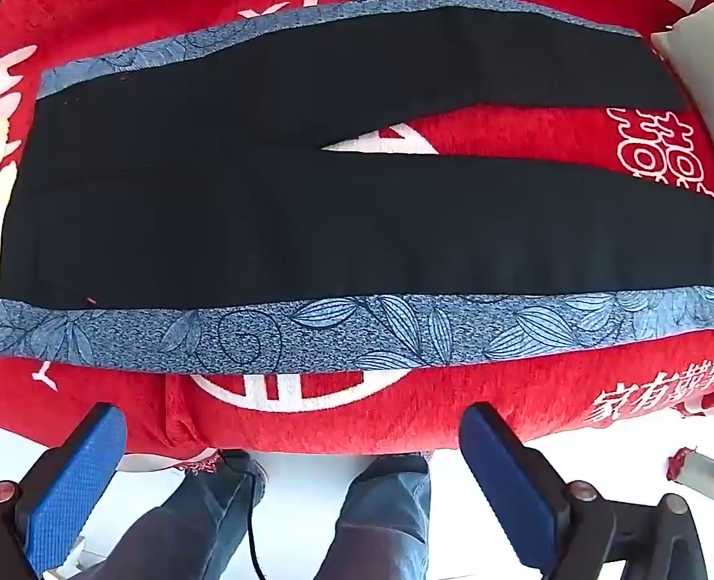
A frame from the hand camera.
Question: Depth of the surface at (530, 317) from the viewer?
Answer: 27.3 cm

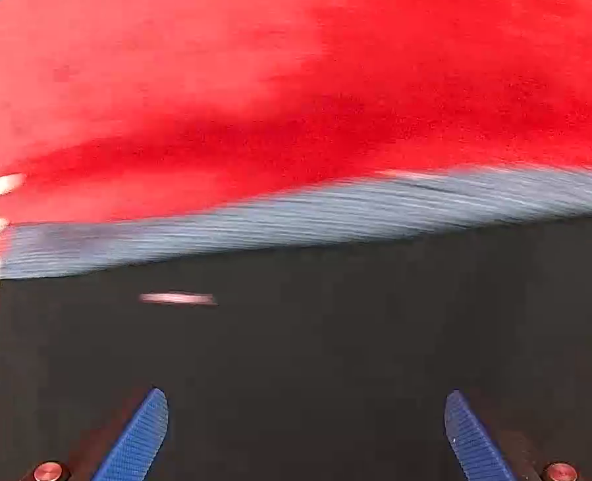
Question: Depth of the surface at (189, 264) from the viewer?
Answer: 21.7 cm

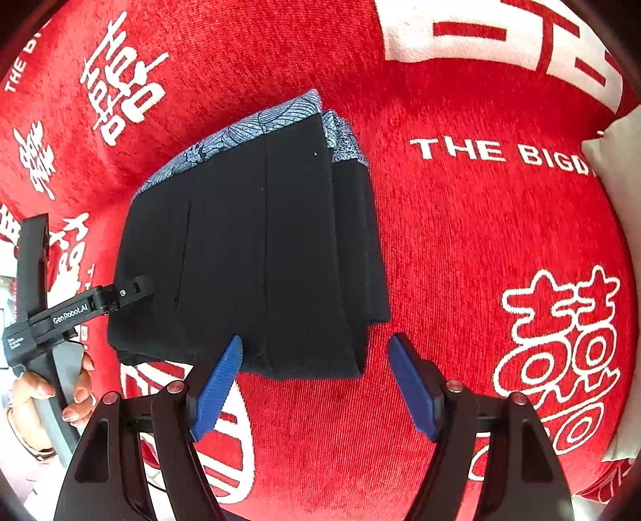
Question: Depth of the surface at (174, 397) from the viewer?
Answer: 6.6 cm

